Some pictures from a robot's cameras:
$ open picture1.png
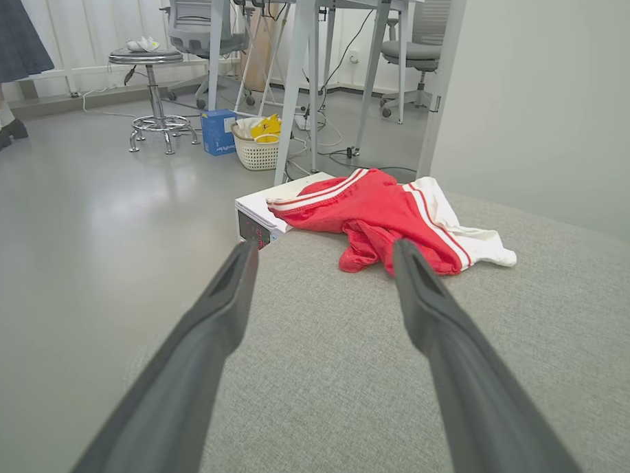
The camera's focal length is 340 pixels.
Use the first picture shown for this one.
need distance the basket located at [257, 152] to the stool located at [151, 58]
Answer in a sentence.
From the basket located at [257, 152] to the stool located at [151, 58] it is 63 centimeters.
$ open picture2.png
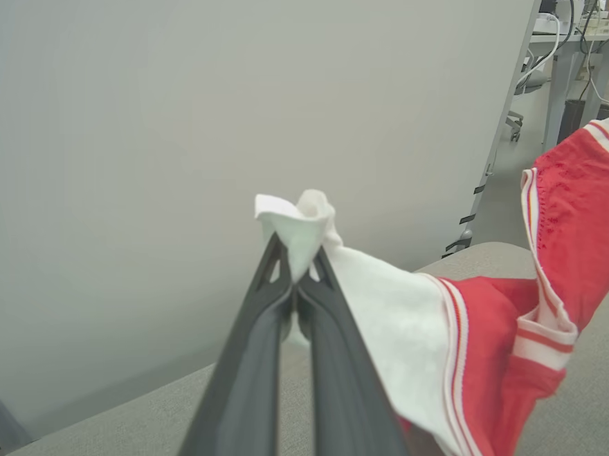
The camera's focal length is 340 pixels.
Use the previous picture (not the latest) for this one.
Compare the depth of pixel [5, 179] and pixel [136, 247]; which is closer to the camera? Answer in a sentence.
Of pixel [5, 179] and pixel [136, 247], nearest the camera position is pixel [136, 247].
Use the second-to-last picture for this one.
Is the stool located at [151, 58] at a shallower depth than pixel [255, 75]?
Yes.
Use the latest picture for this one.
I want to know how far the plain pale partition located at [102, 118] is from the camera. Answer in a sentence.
The plain pale partition located at [102, 118] is at a depth of 43 centimeters.
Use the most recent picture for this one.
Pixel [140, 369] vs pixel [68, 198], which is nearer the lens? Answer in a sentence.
Looking at pixel [140, 369] and pixel [68, 198], what sits nearer the lens is pixel [68, 198].
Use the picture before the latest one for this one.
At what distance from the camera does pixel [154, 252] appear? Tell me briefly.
The z-distance from the camera to pixel [154, 252] is 105 centimeters.
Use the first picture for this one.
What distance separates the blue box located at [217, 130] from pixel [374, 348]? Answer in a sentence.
The direct distance between the blue box located at [217, 130] and pixel [374, 348] works out to 156 centimeters.
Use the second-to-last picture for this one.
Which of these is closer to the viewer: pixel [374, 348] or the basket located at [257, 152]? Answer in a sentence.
Pixel [374, 348] and the basket located at [257, 152] differ in depth, and the closer of them is pixel [374, 348].
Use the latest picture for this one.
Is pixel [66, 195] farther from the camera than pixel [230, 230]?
No.
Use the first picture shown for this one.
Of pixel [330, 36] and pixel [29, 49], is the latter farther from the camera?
No.
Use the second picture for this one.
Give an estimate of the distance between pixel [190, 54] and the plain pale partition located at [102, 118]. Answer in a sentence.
From pixel [190, 54] to the plain pale partition located at [102, 118] it is 15 centimeters.
